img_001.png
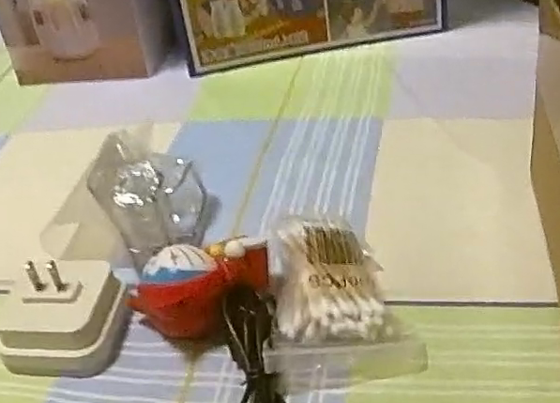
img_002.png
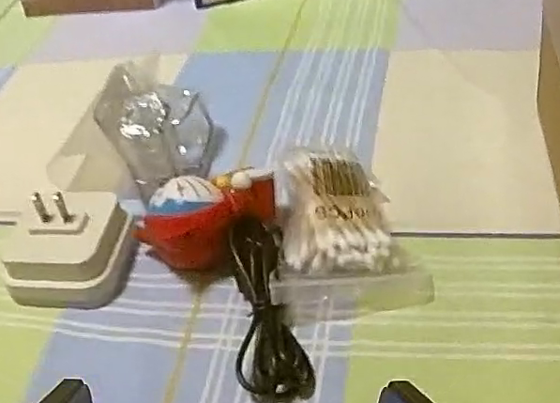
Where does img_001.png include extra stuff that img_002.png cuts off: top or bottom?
Top
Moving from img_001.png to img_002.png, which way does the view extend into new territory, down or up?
Down
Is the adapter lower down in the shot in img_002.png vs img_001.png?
No
